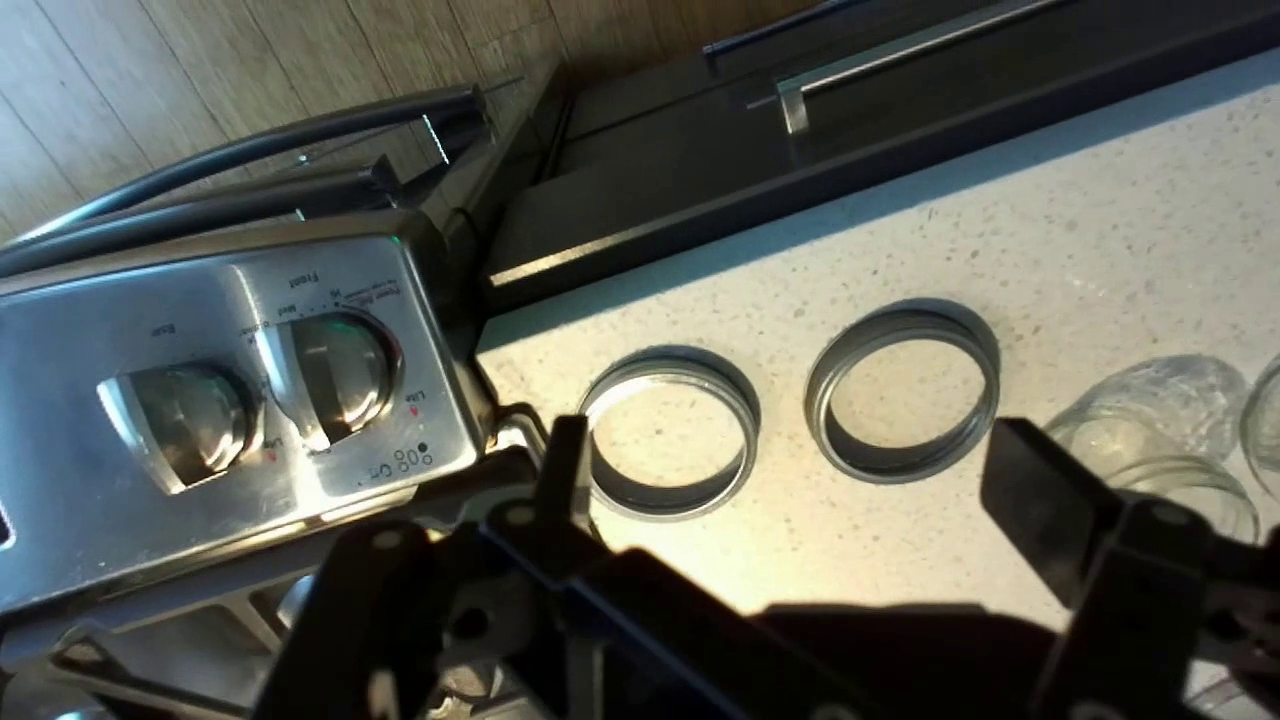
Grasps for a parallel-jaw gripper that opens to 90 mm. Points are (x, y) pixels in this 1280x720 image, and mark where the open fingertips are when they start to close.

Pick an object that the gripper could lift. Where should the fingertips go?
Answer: [[798, 451], [855, 418]]

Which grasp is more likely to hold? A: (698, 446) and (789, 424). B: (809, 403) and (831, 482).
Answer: A

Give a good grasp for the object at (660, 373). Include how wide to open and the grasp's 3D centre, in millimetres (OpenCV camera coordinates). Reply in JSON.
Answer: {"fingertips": [[716, 431], [775, 423]], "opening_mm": 29, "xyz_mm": [48, 31, 352]}

